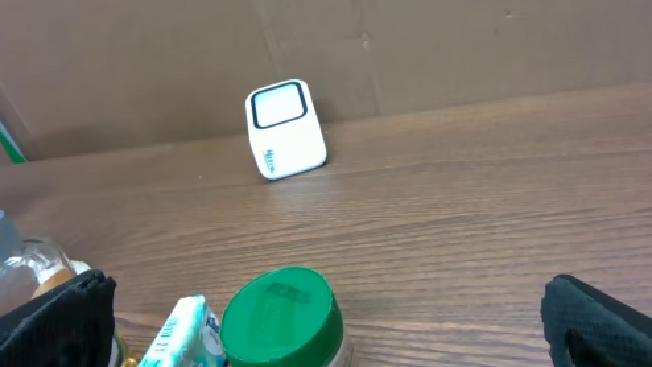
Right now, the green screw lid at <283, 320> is 0.15 m from the gripper tips.
